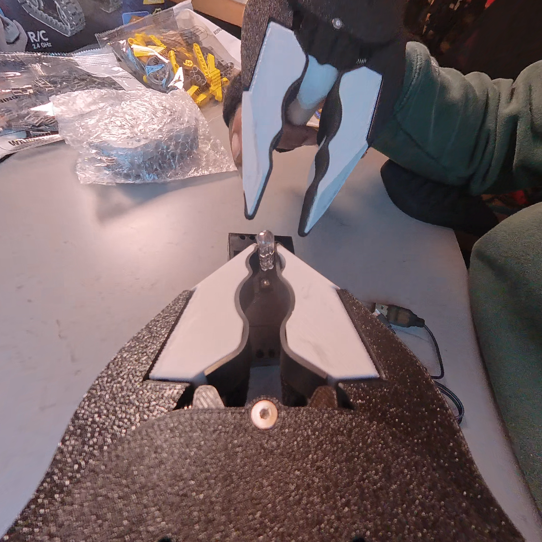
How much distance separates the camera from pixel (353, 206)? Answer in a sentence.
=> In this image, the depth of pixel (353, 206) is roughly 28.6 centimetres.
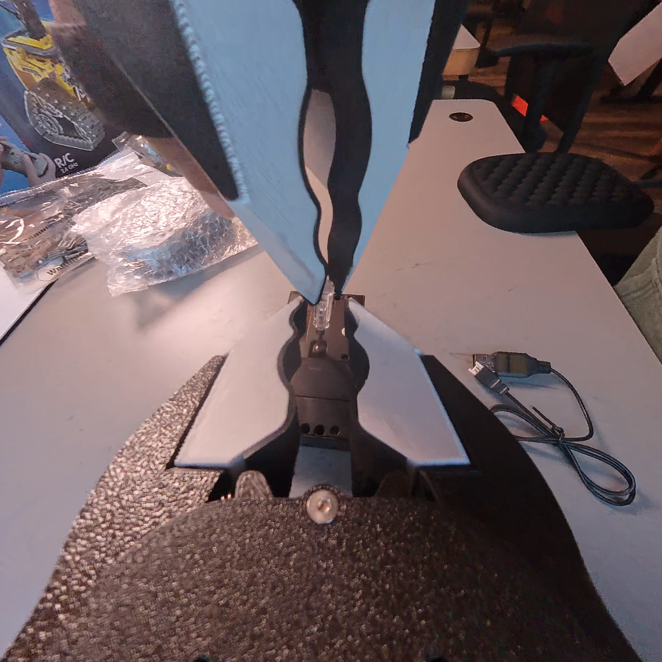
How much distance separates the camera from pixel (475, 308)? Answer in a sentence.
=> In this image, the depth of pixel (475, 308) is roughly 22.4 centimetres.
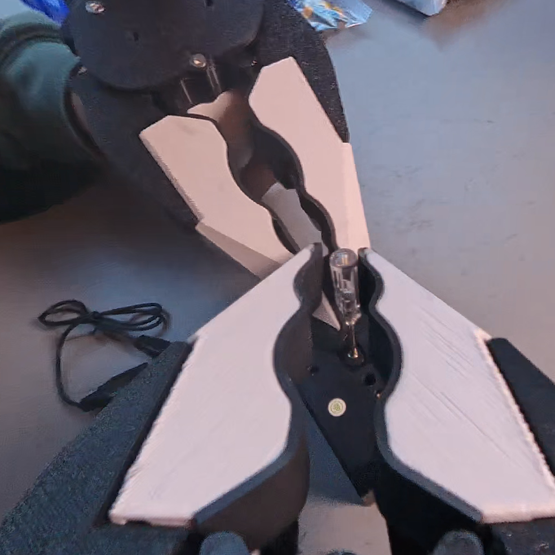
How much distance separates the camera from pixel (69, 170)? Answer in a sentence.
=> In this image, the depth of pixel (69, 170) is roughly 35.4 centimetres.
